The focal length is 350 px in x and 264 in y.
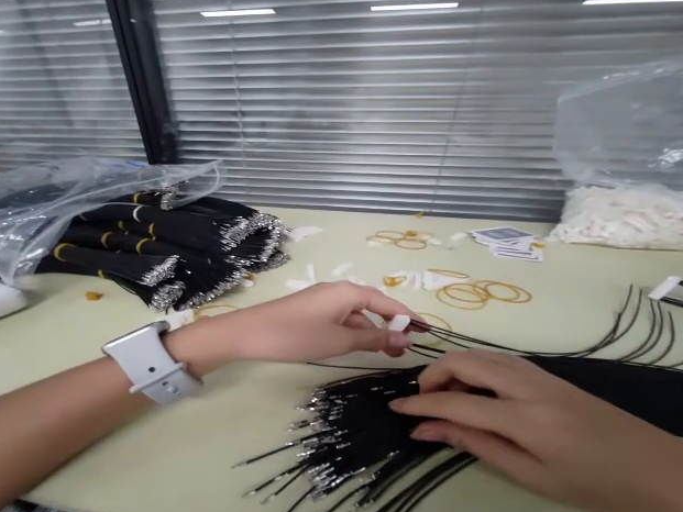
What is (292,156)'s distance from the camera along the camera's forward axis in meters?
0.68

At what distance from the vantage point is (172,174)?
42.6cm

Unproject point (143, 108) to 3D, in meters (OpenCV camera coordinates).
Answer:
(-0.352, -0.346, 0.594)

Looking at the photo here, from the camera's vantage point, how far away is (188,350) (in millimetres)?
159

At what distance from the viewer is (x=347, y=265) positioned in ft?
1.29

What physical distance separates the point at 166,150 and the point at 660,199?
2.544 feet

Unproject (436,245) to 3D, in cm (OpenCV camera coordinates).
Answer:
(12.7, -1.8, 48.9)

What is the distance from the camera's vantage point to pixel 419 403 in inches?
7.20

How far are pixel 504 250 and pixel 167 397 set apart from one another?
45.2 cm

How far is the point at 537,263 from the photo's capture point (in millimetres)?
445

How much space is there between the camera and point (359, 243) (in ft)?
1.56

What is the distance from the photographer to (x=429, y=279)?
36.8 centimetres

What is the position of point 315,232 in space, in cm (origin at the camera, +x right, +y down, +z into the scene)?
(-4.1, -4.5, 51.1)

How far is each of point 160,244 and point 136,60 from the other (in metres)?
0.47

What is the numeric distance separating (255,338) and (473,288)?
0.27 metres

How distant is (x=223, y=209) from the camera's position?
40.6cm
